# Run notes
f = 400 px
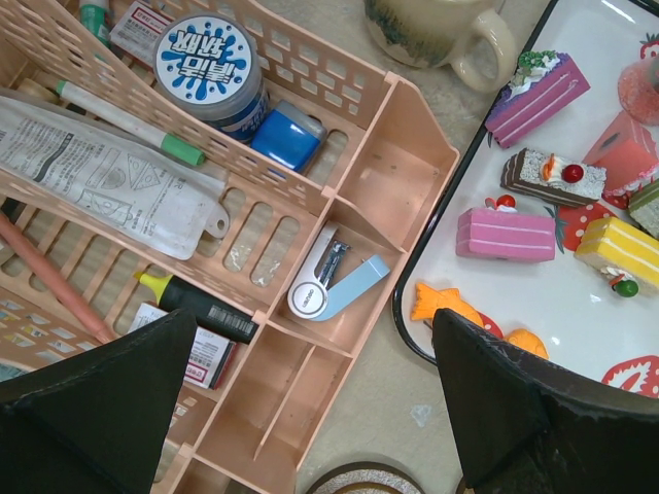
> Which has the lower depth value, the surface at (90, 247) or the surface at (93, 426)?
the surface at (93, 426)
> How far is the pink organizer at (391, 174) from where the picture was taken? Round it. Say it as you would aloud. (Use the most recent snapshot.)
thirteen inches
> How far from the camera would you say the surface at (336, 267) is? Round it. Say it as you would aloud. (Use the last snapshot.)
ten inches
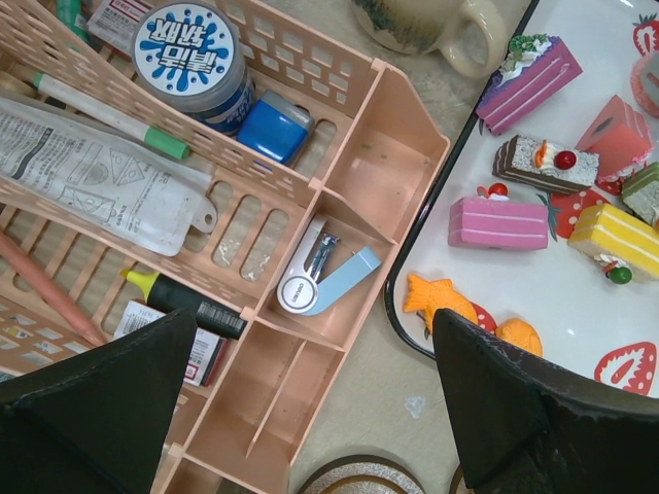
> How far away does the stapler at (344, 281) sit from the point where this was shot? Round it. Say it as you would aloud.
ten inches
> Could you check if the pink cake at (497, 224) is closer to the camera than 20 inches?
yes
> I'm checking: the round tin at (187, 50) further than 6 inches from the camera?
yes
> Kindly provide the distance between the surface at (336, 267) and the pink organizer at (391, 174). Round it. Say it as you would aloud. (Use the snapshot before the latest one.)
four inches
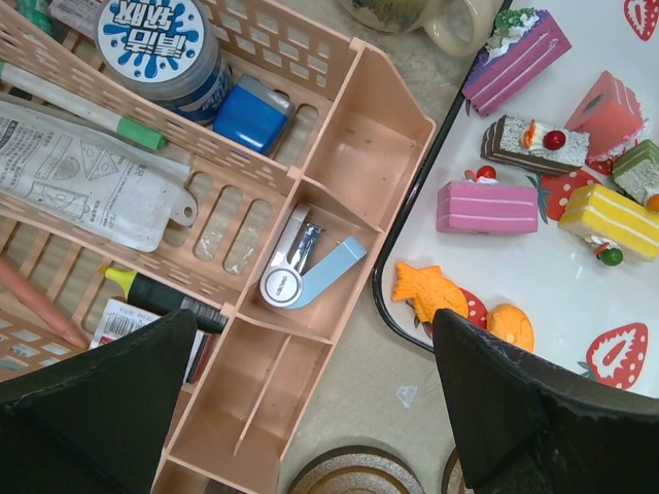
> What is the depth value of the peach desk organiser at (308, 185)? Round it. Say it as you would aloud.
nine inches
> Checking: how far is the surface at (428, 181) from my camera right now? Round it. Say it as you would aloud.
twelve inches
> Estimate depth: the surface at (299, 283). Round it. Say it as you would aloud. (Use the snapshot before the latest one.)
ten inches
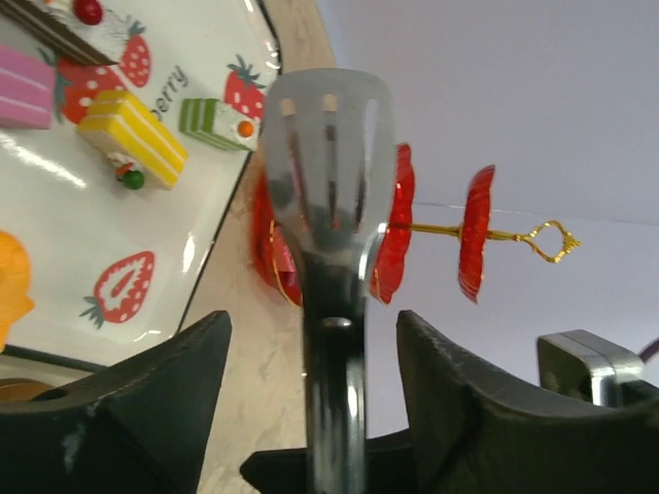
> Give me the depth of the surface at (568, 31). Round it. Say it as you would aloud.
twenty inches
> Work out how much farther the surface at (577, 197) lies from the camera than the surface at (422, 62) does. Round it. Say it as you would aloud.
eight inches
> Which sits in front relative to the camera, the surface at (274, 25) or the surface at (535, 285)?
the surface at (274, 25)
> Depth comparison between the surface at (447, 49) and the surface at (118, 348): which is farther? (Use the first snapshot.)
the surface at (447, 49)
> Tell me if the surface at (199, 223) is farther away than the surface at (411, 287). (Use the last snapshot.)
no
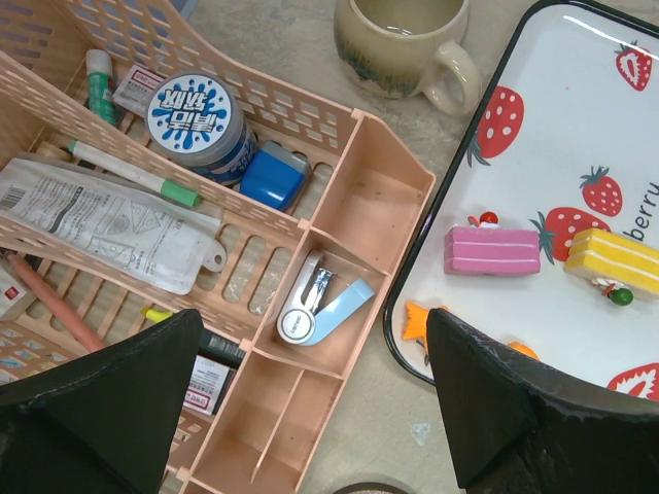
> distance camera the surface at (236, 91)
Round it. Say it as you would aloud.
twelve inches
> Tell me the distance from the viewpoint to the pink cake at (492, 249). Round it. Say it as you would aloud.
twelve inches
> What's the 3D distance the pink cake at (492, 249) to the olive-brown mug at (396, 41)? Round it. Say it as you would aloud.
six inches
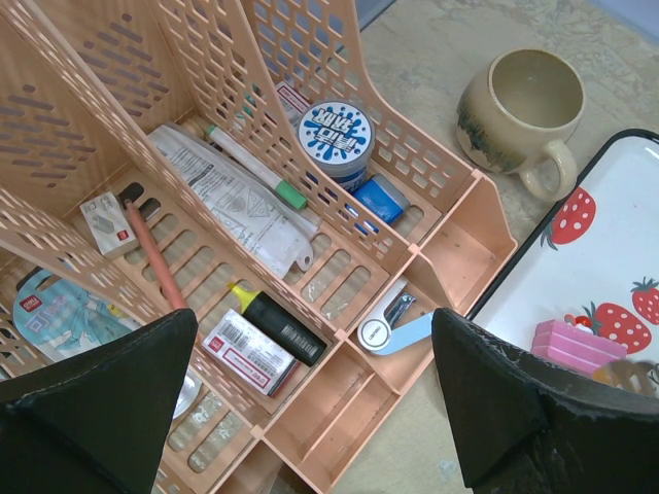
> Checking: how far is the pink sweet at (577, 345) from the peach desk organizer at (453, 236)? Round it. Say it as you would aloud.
five inches
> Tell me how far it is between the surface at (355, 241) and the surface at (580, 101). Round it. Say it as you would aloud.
nine inches
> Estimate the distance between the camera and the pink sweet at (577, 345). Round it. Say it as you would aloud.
thirteen inches
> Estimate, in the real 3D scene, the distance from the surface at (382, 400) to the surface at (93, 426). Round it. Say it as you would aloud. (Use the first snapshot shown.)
ten inches
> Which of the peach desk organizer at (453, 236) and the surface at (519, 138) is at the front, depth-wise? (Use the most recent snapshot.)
the surface at (519, 138)
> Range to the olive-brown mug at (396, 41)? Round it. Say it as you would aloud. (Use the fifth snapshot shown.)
eleven inches
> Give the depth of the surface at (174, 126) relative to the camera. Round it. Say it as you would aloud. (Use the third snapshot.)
nine inches
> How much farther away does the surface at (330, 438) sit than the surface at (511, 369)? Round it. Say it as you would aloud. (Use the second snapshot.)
eight inches
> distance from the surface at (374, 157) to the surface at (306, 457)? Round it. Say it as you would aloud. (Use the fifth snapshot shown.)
nine inches
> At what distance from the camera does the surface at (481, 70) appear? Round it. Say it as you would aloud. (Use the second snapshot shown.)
eleven inches
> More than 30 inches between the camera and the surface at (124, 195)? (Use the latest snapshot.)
no
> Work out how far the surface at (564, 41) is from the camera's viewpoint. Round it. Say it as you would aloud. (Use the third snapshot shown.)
eleven inches
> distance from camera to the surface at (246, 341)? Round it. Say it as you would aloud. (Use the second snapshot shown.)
ten inches
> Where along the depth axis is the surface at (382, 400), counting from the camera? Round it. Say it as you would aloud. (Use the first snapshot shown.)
twelve inches
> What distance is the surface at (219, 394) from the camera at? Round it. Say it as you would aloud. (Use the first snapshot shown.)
twelve inches
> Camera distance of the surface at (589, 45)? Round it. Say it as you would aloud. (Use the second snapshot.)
thirteen inches
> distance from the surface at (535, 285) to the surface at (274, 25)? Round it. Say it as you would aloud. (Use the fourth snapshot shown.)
twenty-eight inches
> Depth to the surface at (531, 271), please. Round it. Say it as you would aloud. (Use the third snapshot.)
twelve inches
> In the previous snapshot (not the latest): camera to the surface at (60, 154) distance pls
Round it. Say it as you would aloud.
thirteen inches
